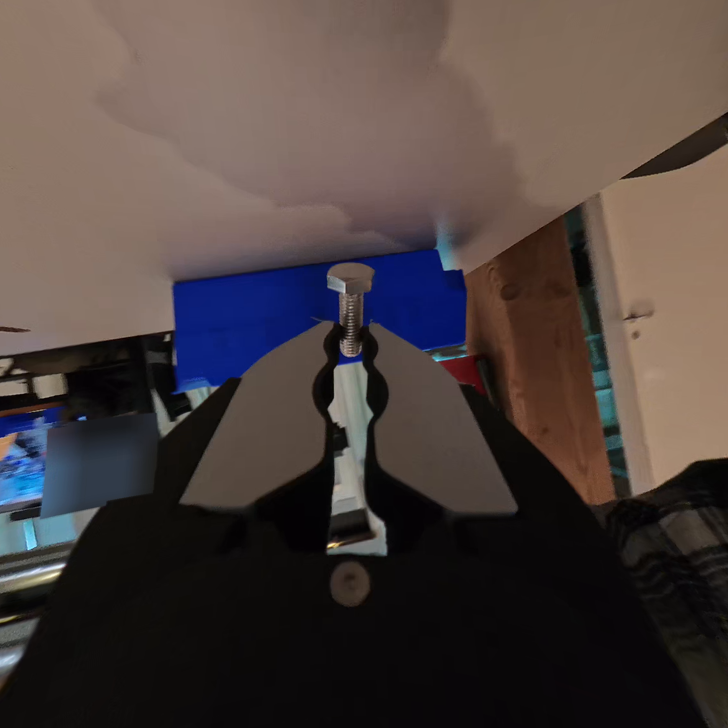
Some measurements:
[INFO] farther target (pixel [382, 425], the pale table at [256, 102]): The pale table at [256, 102]
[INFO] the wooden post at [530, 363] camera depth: 66.0 centimeters
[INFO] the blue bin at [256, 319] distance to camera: 31.2 centimeters
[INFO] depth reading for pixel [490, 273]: 66.1 centimeters
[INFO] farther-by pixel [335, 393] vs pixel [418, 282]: 450.3 centimeters
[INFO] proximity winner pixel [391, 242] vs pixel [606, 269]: Pixel [391, 242]
